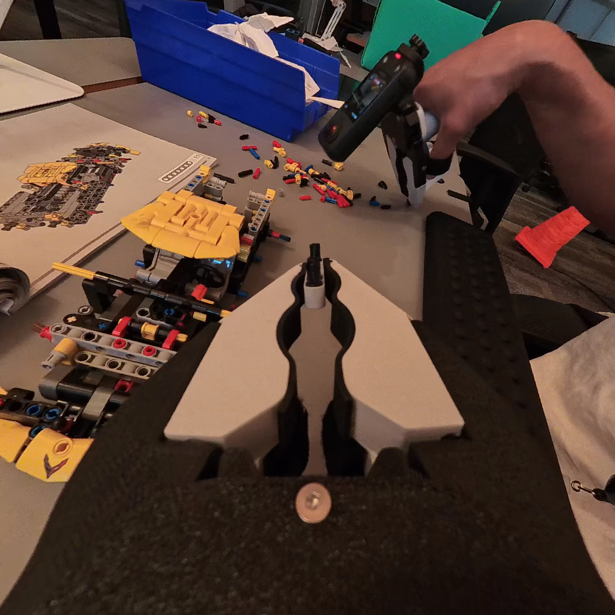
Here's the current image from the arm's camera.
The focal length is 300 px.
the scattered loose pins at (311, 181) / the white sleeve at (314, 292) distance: 13.4 inches
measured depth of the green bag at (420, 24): 40.0 inches
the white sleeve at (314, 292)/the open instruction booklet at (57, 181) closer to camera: the white sleeve
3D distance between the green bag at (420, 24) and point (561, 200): 125.7 inches
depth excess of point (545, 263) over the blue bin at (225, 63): 59.7 inches
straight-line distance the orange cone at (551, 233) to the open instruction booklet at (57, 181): 97.7 inches
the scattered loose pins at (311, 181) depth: 16.4 inches
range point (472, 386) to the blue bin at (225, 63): 21.2 inches
